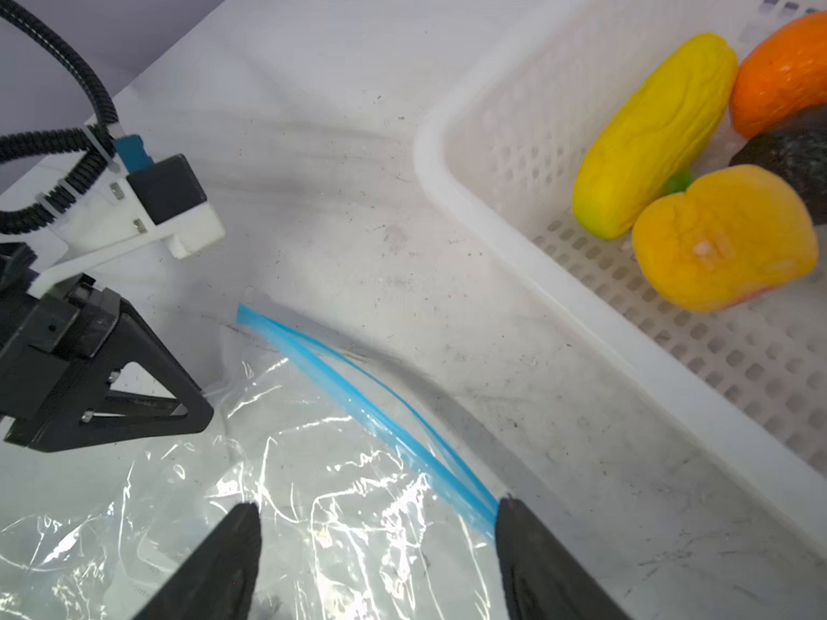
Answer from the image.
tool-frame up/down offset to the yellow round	Up 4.2 cm.
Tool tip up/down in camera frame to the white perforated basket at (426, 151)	Up.
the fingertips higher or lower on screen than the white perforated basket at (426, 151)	Lower.
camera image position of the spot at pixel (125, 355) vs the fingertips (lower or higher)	Higher.
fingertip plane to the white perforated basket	10.9 cm.
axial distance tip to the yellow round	9.2 cm.
